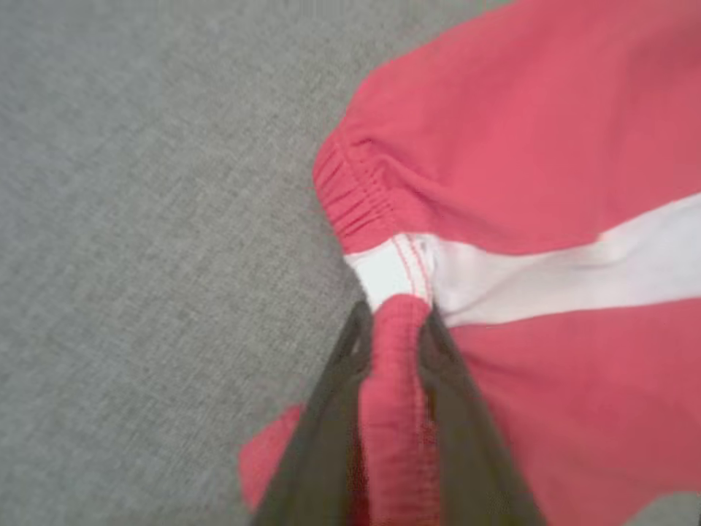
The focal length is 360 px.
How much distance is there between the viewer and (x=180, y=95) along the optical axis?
0.384 ft

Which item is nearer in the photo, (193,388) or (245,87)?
(193,388)

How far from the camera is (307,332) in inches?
4.31

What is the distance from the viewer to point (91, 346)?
9.8cm

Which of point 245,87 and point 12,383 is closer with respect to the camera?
point 12,383

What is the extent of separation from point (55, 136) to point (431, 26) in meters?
0.141

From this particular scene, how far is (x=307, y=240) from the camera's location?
0.378 feet

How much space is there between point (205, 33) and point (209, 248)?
0.252 ft

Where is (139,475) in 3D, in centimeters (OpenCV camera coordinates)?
(-5.3, 5.3, 9.5)

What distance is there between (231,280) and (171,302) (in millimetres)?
16

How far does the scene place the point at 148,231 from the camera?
0.106m

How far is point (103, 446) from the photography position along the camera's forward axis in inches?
3.71

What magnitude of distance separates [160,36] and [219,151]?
4.6 centimetres

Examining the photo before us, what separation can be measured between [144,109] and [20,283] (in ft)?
0.193

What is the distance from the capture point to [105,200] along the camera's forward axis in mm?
106

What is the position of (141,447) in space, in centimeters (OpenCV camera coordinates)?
(-5.3, 4.7, 9.6)

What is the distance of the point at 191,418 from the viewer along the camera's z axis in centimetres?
9.9

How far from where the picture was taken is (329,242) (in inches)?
4.59

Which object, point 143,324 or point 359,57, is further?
point 359,57

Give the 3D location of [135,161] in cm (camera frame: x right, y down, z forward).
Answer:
(-6.3, -3.0, 11.0)

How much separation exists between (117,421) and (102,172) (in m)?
0.068
